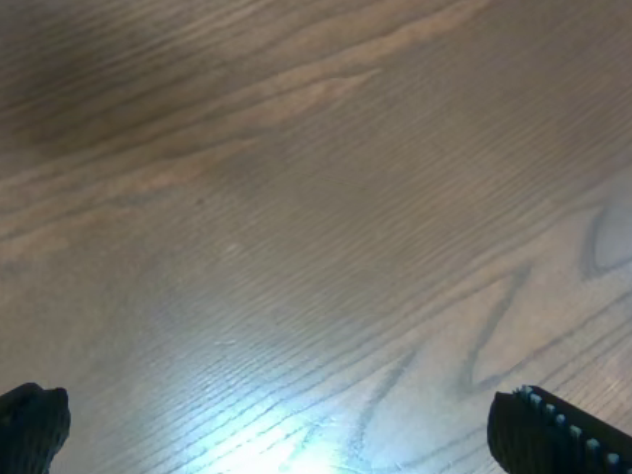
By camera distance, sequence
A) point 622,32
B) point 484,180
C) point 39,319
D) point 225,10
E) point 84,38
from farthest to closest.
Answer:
point 622,32 > point 484,180 > point 225,10 > point 84,38 > point 39,319

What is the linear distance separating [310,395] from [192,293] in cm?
10.4

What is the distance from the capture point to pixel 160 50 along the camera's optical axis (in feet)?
1.000

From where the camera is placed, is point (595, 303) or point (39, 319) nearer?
point (39, 319)

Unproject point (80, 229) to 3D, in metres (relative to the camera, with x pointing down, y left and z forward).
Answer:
(-0.005, 0.146, 0.281)

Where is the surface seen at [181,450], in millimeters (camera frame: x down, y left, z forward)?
(133, 84, 286)

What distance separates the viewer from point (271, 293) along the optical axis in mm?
311

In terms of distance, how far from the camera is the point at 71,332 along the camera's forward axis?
0.899 ft

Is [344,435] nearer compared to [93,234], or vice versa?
[93,234]

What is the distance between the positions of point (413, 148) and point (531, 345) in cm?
17.1

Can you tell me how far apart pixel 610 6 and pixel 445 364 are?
1.080ft

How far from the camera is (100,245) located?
0.283 meters

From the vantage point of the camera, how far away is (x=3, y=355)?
0.861 feet

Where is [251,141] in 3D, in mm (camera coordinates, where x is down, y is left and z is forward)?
(-64, 44, 316)

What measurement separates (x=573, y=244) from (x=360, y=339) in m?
0.189

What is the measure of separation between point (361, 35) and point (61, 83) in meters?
0.207

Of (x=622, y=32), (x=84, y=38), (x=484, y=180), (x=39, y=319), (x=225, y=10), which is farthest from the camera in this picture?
(x=622, y=32)

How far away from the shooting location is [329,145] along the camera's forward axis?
331 mm

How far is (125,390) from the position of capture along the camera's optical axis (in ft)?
0.917

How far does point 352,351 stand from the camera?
1.057 ft

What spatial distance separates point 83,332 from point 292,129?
188mm

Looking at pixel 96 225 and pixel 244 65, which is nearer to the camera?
pixel 96 225

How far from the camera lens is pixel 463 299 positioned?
1.144 ft
